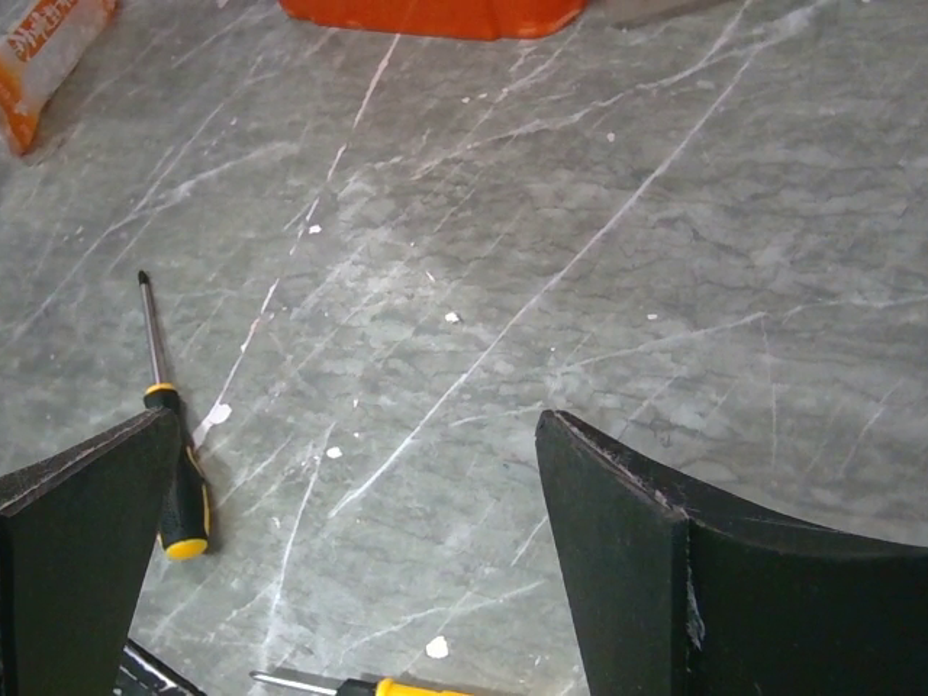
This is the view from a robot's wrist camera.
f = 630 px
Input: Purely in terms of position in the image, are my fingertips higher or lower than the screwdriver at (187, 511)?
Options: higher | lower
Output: higher
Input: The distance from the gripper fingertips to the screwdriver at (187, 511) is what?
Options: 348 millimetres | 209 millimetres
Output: 209 millimetres
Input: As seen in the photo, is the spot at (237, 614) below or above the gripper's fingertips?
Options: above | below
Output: below
